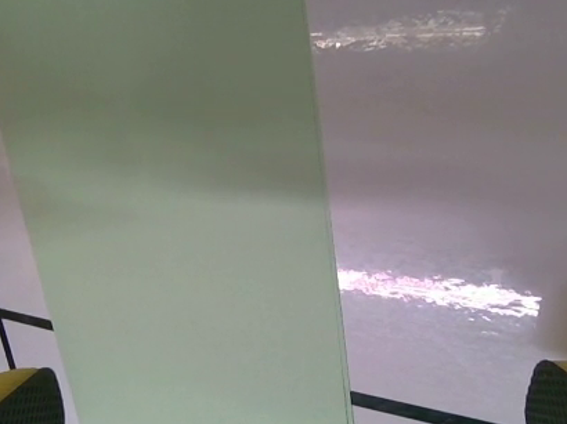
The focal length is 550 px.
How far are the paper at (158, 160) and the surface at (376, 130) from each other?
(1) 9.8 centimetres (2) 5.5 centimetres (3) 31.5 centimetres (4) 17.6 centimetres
2
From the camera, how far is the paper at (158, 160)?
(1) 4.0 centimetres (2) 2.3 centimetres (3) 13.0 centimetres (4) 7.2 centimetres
3
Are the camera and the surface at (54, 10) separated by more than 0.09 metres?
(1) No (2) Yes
2
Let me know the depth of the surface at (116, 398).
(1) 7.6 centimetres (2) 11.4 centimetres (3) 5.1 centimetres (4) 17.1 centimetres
4
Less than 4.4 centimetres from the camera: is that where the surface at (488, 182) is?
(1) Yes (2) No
2
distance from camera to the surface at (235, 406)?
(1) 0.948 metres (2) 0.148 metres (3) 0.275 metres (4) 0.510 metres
2
